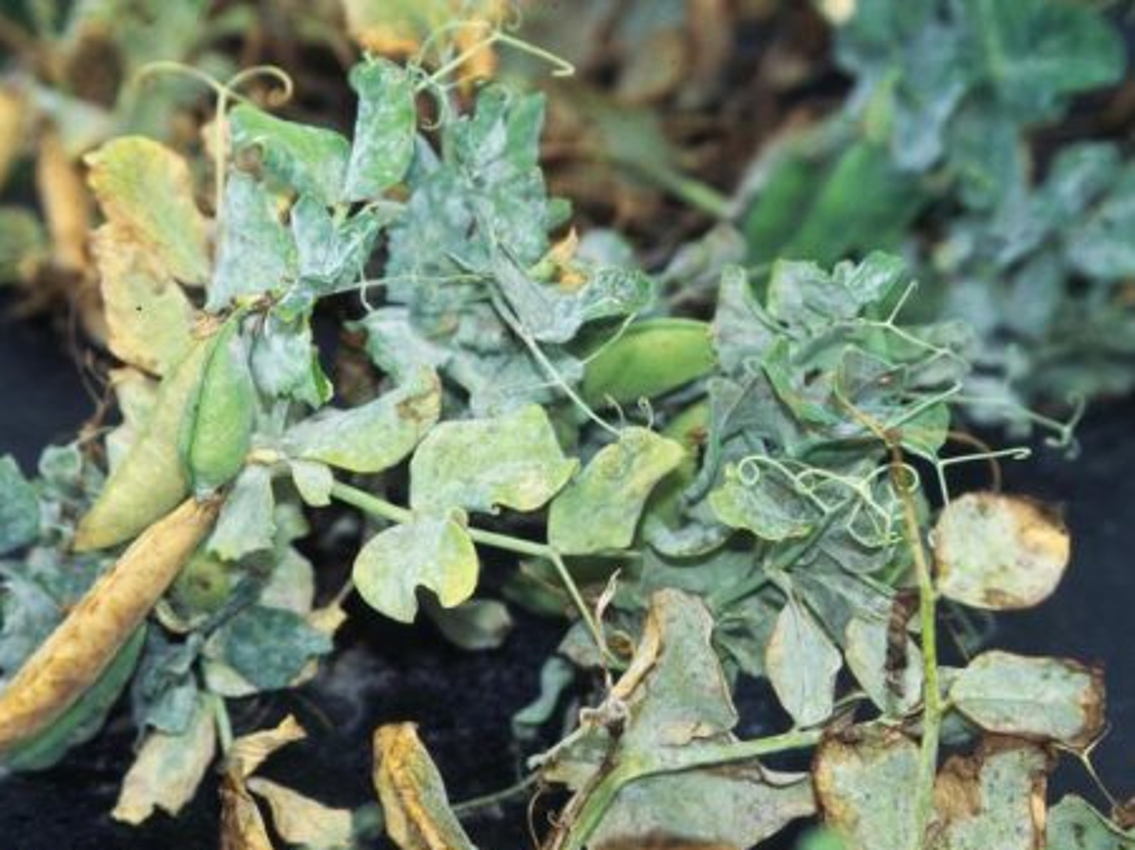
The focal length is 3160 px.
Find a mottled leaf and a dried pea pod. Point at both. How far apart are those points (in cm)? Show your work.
Mottled leaf: pixel (490, 465), depth ≈ 59.6 cm
Dried pea pod: pixel (81, 641), depth ≈ 59.8 cm
Difference across the image ≈ 8.4 cm
Depth difference = 59.8 - 59.6 = 0.2 cm
Total distance = √(difference across the image² + depth difference²) = √(8.4² + 0.2²) = 8.4 cm
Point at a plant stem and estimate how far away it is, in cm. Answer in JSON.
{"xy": [929, 720], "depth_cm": 56.4}
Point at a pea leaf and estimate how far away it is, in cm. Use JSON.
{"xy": [957, 828], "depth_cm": 56.3}
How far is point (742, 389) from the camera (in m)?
0.614
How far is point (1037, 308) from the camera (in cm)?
79.8
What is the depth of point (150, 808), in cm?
62.2
